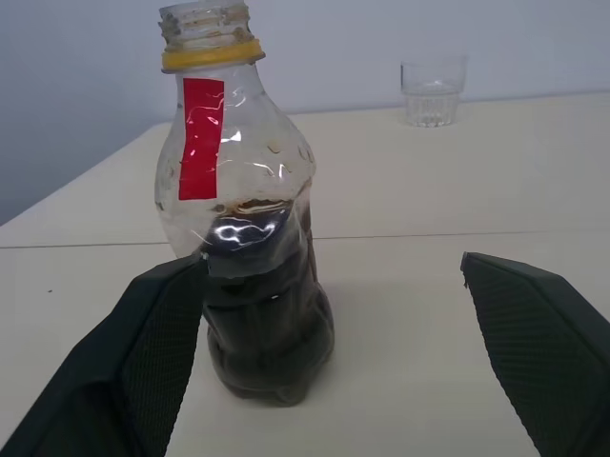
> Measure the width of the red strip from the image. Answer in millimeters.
10mm
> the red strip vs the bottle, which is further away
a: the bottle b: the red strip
a: the bottle
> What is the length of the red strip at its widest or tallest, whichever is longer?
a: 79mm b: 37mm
b: 37mm
